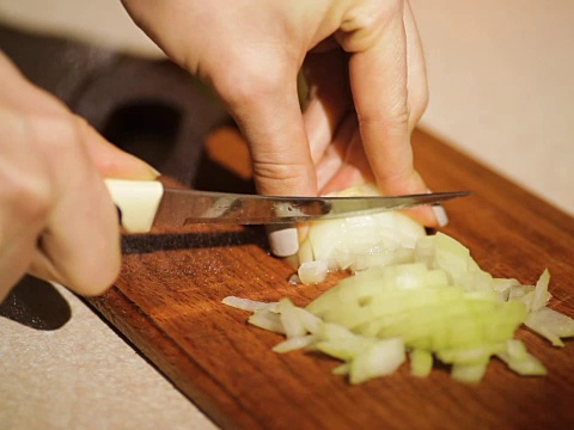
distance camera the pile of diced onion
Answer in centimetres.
39.8 cm
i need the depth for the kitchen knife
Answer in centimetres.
41.8 cm
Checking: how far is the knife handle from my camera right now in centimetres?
38.2 cm
